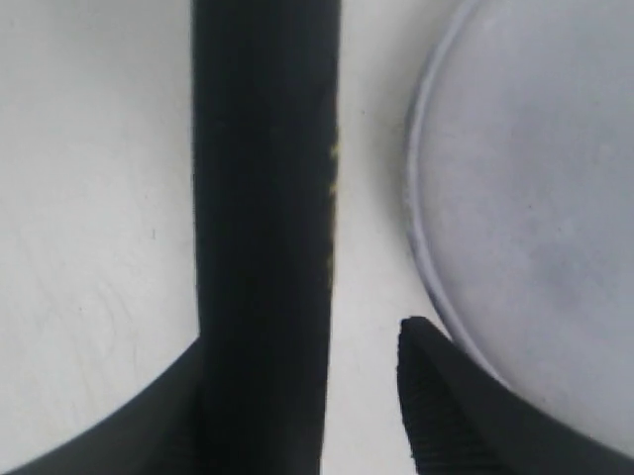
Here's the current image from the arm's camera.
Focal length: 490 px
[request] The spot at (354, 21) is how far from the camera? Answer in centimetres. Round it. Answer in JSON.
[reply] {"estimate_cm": 19}
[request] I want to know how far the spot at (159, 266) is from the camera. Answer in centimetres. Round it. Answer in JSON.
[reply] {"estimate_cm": 20}
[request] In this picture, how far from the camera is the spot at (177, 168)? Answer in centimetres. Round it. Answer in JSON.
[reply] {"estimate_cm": 20}
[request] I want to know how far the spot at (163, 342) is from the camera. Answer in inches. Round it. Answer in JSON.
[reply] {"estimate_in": 7}
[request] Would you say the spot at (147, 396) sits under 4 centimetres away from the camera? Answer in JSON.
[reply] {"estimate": false}
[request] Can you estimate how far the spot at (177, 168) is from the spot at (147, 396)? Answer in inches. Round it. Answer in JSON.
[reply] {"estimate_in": 5}
